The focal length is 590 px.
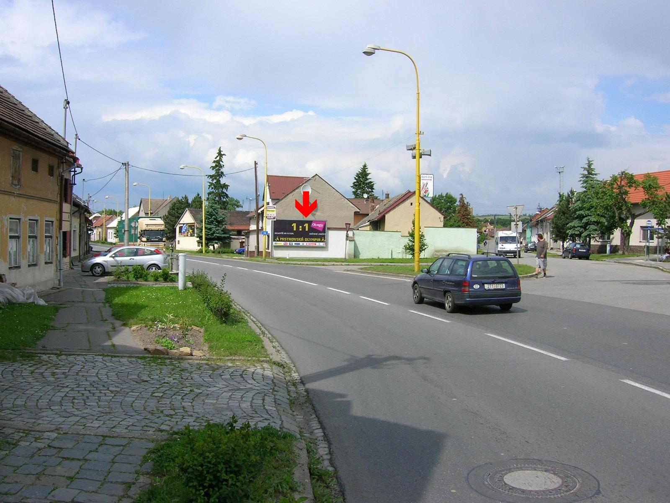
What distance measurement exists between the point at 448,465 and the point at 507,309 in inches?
434

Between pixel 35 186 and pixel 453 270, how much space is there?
42.4 feet

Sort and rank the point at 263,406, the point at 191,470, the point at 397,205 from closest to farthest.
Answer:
the point at 191,470
the point at 263,406
the point at 397,205

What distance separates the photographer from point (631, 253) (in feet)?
177

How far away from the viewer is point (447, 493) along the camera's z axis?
442 cm

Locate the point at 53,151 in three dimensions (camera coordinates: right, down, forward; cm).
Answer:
(-913, -325, 1900)

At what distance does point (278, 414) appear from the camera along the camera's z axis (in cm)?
630

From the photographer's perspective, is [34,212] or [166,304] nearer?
[166,304]

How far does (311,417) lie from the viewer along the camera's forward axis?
662cm

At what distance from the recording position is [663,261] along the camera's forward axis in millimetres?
40125

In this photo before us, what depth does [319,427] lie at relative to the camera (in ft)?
20.5

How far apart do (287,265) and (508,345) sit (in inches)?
1158

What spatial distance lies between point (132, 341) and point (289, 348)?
2758 millimetres

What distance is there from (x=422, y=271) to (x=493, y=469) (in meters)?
13.0

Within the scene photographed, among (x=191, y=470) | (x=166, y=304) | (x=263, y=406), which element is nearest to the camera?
(x=191, y=470)

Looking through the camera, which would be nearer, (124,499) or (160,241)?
(124,499)

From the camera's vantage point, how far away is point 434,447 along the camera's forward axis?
17.7 ft

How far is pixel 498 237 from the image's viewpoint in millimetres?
58469

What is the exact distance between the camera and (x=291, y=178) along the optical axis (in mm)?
73500

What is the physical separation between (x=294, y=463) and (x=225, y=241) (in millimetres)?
66949

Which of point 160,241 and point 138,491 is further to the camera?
point 160,241

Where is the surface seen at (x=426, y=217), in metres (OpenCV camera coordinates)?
(9.99, -3.75, 64.25)

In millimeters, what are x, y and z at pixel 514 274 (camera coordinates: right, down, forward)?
(4601, 584, 14977)
